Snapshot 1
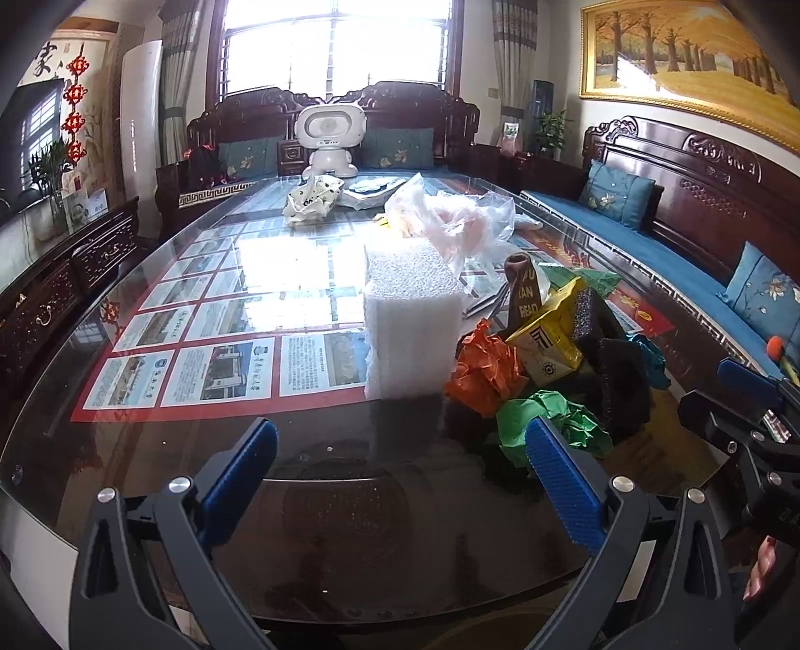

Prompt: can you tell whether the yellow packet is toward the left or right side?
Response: right

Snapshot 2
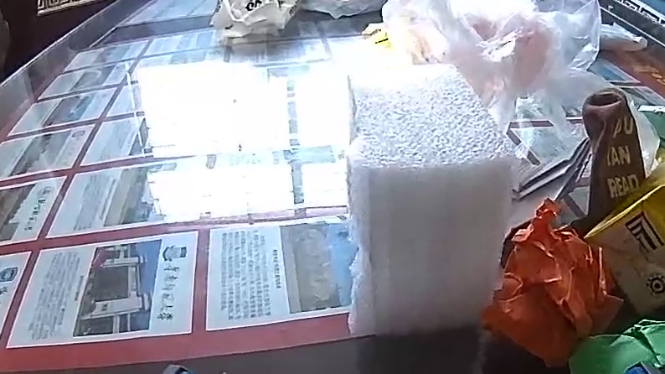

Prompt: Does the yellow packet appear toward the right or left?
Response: right

